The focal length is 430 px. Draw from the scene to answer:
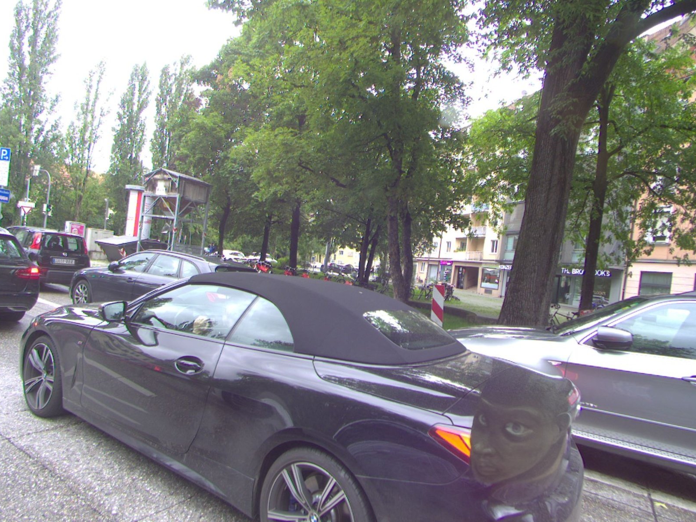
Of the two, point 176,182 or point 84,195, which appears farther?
point 84,195

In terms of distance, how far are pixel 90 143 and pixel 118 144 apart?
3984 millimetres

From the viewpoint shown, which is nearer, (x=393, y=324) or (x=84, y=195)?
(x=393, y=324)

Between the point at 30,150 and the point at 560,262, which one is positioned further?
the point at 30,150

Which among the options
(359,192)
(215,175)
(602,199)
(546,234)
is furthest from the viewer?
(215,175)

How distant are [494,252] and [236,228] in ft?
89.1

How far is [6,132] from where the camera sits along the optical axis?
47.9 m

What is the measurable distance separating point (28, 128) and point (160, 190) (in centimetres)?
4134

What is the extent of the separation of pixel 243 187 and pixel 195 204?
2623 millimetres

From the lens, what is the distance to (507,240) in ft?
137

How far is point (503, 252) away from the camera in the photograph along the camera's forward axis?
4200cm

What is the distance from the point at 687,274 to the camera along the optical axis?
26.7m

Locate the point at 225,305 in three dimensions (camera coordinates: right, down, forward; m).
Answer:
(-0.85, 0.30, 2.95)

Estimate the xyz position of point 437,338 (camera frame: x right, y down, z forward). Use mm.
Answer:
(604, 502, 2889)

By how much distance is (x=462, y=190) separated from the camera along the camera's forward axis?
13.9m

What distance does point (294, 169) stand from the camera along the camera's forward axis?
13.2 m

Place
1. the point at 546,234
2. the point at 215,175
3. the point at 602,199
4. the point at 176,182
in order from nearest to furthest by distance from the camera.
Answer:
1. the point at 546,234
2. the point at 602,199
3. the point at 176,182
4. the point at 215,175

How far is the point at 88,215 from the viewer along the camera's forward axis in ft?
208

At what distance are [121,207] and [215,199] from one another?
4603 cm

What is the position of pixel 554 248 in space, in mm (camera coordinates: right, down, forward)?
(4537, -253, 9457)

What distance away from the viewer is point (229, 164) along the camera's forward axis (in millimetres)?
17863

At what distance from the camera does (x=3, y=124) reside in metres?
49.5

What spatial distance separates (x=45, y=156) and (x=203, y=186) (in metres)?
43.7
